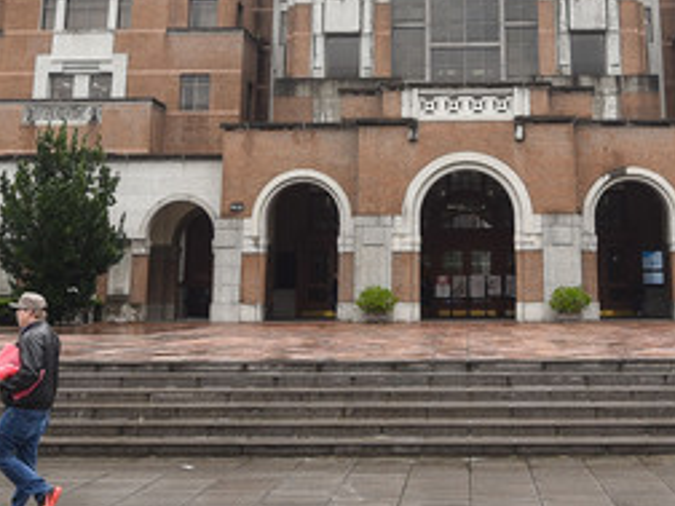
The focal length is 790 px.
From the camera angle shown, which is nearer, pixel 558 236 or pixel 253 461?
pixel 253 461

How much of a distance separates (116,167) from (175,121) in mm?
7418

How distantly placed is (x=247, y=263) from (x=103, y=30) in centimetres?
1598

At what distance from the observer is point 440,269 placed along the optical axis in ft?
87.2

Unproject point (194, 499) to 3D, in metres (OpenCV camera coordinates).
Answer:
(-1.31, 2.33, 8.01)

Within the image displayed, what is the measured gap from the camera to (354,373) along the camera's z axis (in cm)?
1202

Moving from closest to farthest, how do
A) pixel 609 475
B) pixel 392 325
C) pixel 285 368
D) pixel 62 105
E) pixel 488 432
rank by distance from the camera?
pixel 609 475 → pixel 488 432 → pixel 285 368 → pixel 392 325 → pixel 62 105

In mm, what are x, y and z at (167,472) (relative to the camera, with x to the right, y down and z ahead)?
(-1821, 2412, 9330)

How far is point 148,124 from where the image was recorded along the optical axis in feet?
106

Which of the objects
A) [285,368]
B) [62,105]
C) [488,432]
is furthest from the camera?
[62,105]

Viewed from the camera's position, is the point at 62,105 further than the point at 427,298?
Yes

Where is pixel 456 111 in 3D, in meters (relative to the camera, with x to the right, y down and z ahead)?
(3.72, -4.41, 23.82)

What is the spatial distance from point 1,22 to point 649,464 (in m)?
35.9

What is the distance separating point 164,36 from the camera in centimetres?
3459

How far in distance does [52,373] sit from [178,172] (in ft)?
66.3

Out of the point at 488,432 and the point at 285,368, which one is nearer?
the point at 488,432

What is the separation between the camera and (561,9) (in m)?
29.4

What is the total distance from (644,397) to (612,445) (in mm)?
1549

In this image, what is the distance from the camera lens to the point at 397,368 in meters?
12.1

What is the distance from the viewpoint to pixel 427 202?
27.2 m

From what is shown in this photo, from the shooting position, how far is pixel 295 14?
31455 millimetres

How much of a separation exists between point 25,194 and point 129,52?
44.8 ft

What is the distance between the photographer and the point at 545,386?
36.3 feet
